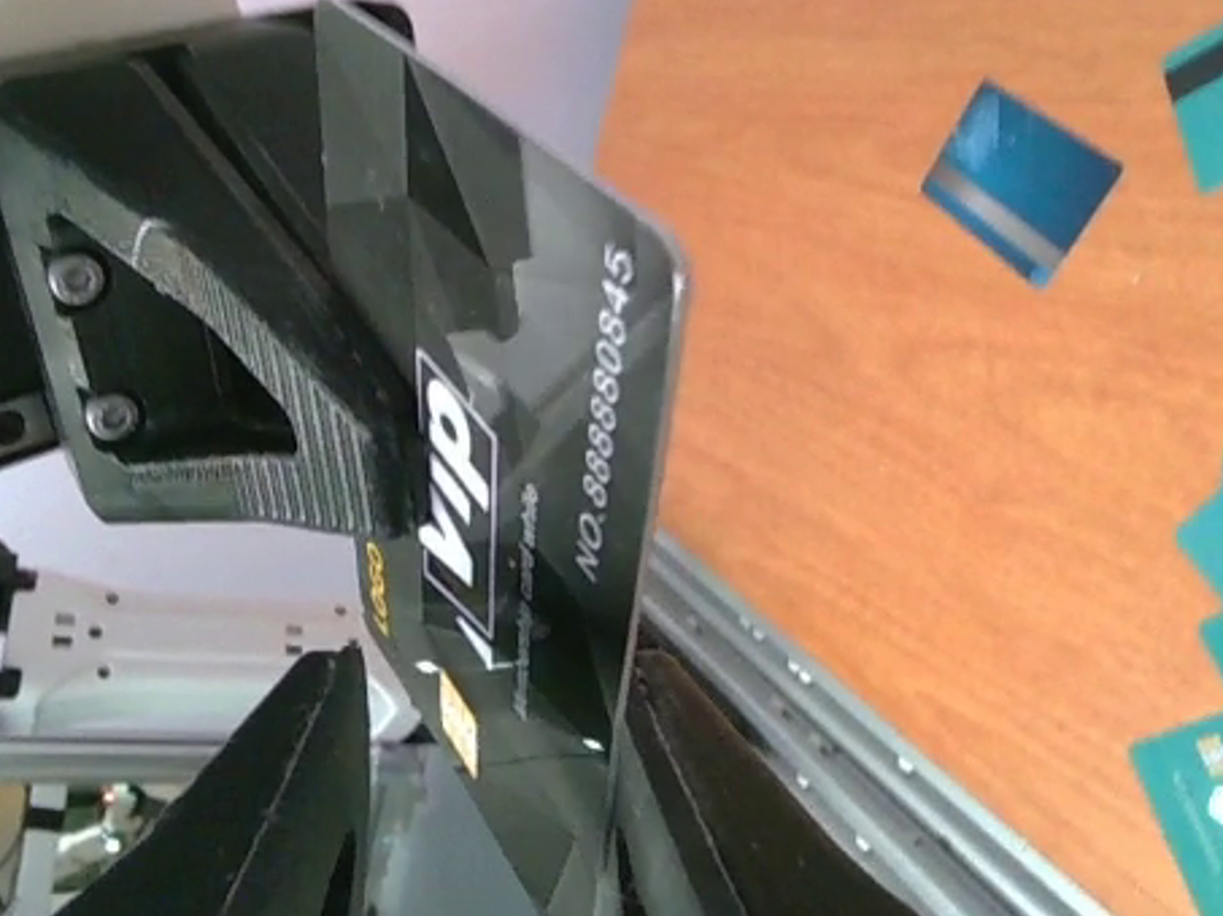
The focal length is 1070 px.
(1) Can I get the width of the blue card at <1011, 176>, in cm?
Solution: ~5.0 cm
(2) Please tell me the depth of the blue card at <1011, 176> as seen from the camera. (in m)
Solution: ~0.422 m
